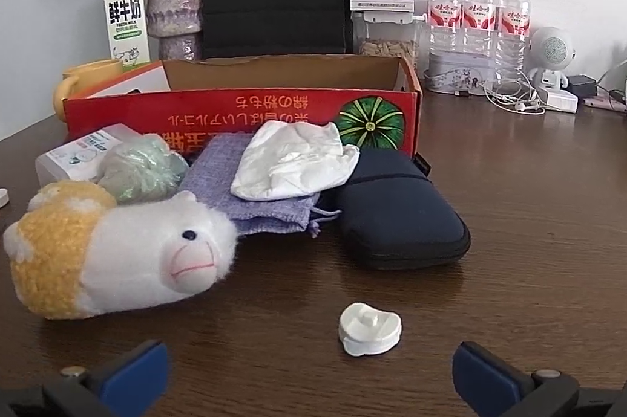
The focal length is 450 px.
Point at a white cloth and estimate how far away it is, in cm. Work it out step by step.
Position in the image: (290, 159)
Opposite edges: (241, 161), (357, 161)
Span in the image = 357 − 241 = 116 px
Actual span ≈ 7.7 cm
Distance from the camera = focal length × actual span / span in the image = 450 × 7.7 / 116 = 29.9 cm
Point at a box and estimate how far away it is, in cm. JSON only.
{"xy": [206, 98], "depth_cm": 34.8}
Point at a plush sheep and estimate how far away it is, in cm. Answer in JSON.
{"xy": [82, 254], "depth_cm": 18.5}
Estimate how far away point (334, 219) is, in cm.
28.7
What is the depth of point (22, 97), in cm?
98.8
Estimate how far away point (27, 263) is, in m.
0.178
